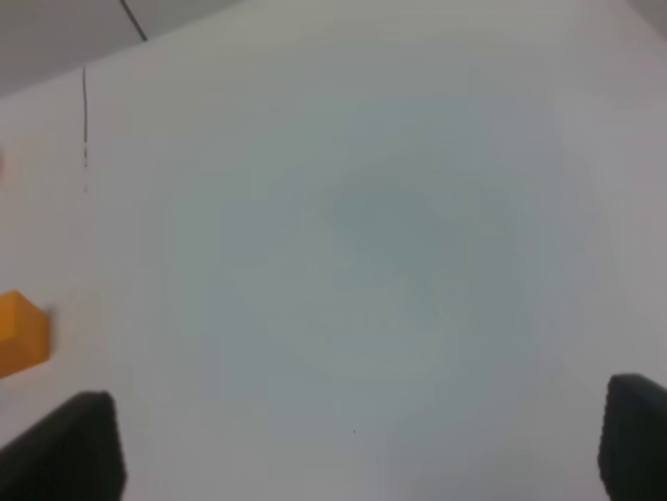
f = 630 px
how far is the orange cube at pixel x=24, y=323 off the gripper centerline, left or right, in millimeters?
left: 181 millimeters
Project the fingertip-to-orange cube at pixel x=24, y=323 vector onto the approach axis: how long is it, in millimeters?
243 millimeters
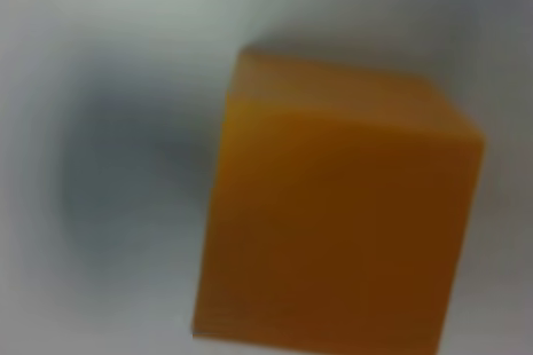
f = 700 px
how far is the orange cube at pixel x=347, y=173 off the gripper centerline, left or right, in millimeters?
right: 13 millimeters
